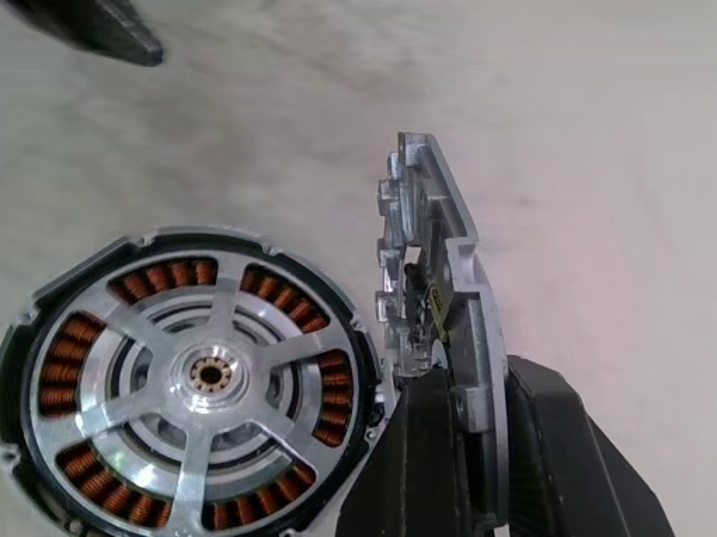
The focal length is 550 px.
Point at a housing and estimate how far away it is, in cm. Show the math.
Pixel: (194, 412)
Edges: (73, 534), (295, 257)
Size in the image = sqrt((295 - 73)^2 + (534 - 257)^2) = 355 px
True size ≈ 9.6 cm
Depth = focal length * true size / size in the image = 550 * 9.6 / 355 = 14.9 cm
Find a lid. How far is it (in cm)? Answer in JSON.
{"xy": [438, 300], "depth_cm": 9.8}
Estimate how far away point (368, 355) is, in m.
0.173
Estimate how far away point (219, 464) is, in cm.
15.1
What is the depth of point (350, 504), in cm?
6.7
